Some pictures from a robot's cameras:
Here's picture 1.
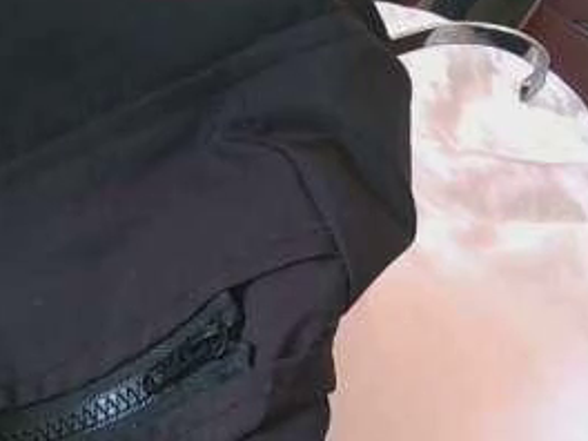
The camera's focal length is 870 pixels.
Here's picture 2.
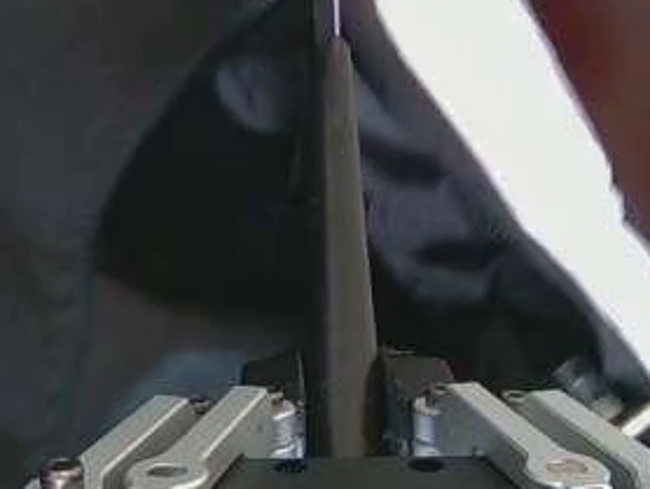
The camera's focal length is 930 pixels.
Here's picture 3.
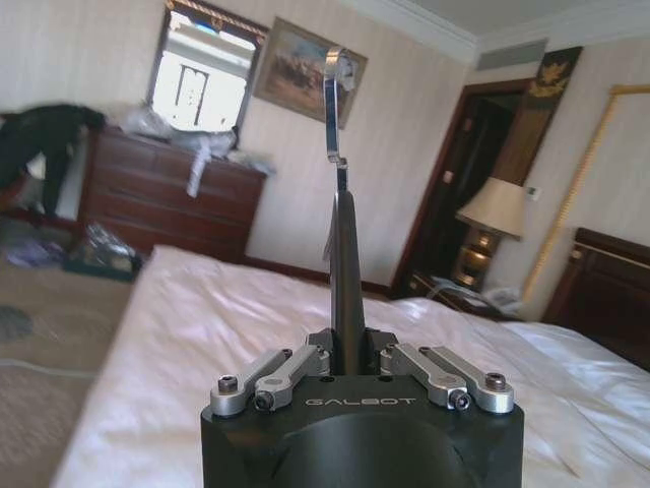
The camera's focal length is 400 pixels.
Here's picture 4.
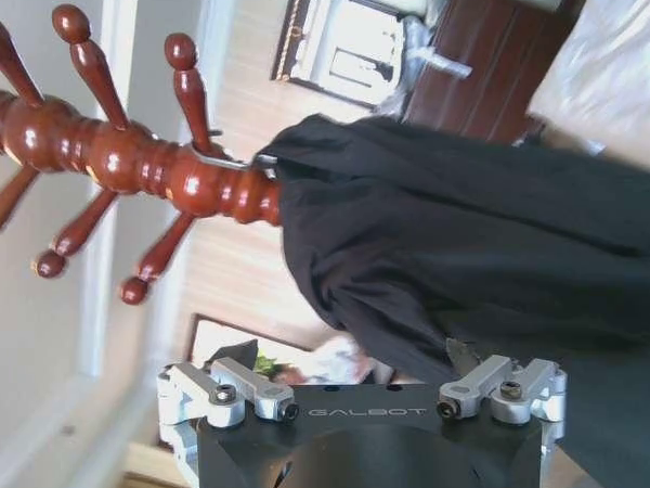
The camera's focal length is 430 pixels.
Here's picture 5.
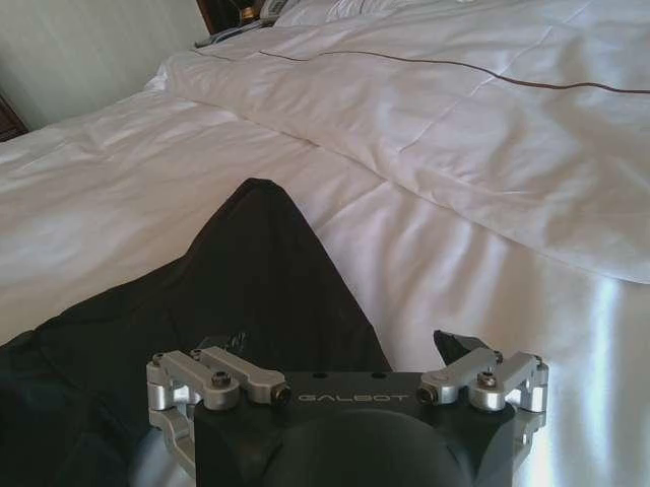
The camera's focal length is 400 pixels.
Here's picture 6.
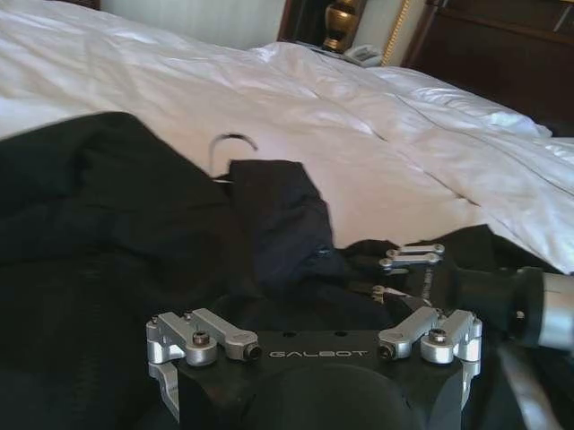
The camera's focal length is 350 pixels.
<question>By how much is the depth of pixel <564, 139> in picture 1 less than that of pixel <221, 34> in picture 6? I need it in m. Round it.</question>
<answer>2.14</answer>
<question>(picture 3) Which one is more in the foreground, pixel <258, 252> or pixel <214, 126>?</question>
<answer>pixel <214, 126></answer>
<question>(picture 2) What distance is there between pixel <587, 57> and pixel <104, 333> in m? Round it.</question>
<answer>2.04</answer>
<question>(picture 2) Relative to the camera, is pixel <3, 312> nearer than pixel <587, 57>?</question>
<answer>Yep.</answer>
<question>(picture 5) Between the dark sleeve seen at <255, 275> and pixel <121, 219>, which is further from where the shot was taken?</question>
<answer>pixel <121, 219></answer>
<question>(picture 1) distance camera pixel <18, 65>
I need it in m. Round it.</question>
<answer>0.23</answer>
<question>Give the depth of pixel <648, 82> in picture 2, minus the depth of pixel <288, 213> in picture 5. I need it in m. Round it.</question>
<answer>1.66</answer>
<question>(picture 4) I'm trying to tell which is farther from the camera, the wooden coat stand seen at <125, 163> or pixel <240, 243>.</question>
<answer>pixel <240, 243></answer>
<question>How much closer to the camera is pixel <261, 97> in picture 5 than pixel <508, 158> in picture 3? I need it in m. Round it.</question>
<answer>2.17</answer>
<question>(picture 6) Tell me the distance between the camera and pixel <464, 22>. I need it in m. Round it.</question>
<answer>1.79</answer>
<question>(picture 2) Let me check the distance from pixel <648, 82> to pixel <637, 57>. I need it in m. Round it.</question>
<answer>0.07</answer>
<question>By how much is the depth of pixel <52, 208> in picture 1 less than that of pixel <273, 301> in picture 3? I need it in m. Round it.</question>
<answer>1.15</answer>
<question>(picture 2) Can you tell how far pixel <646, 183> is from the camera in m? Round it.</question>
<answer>1.99</answer>
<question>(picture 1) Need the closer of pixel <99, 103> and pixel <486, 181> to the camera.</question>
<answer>pixel <99, 103></answer>
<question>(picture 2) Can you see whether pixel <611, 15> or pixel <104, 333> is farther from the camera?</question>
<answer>pixel <611, 15></answer>
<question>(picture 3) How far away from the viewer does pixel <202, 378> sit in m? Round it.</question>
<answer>0.85</answer>
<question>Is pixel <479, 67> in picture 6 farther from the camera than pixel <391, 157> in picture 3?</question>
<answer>Nope.</answer>
